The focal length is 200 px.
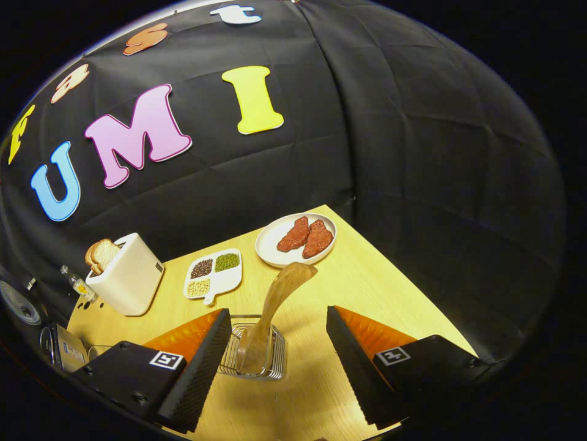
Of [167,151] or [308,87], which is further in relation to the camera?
[308,87]

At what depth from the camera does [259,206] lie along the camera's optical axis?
0.725 m

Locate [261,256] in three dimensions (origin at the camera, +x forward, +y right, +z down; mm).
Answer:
(435, -72, 92)

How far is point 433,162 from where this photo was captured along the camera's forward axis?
53.8cm

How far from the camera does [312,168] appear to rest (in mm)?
759

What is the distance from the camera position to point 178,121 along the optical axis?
1.591 feet

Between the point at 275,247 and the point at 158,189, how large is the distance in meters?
0.453

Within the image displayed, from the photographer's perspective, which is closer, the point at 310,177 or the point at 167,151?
the point at 167,151

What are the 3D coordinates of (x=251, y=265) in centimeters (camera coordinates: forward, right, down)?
(45.3, -10.1, 12.2)

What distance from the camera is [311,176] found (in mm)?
772

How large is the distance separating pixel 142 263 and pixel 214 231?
31.1 centimetres

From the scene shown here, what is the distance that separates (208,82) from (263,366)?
2.705 ft

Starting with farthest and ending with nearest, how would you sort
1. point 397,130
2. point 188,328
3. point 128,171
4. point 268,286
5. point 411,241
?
point 411,241 → point 397,130 → point 128,171 → point 268,286 → point 188,328

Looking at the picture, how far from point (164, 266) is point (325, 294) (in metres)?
0.524

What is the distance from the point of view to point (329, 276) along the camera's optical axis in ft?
1.201

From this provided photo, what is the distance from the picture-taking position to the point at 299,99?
2.046 ft

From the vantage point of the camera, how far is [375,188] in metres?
0.797

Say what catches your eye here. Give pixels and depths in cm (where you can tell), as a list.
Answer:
- wooden table (373,269): 34.9 cm
- white toaster (128,278): 33.3 cm
- wooden spoon (275,306)
- wire chopstick holder (279,358)
- small bottle (76,285)
